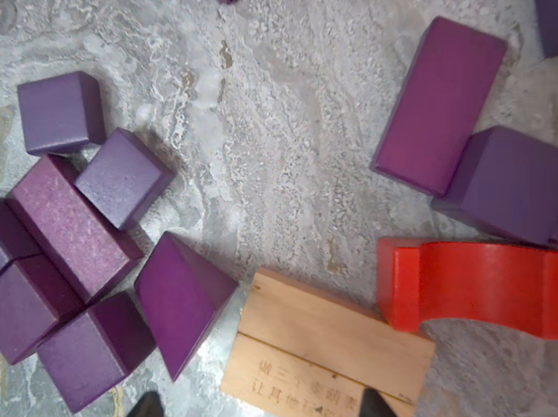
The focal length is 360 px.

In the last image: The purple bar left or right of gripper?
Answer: Left.
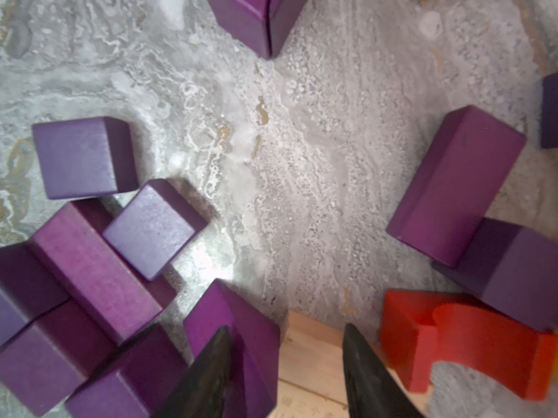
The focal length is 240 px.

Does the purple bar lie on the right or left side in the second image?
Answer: Left.
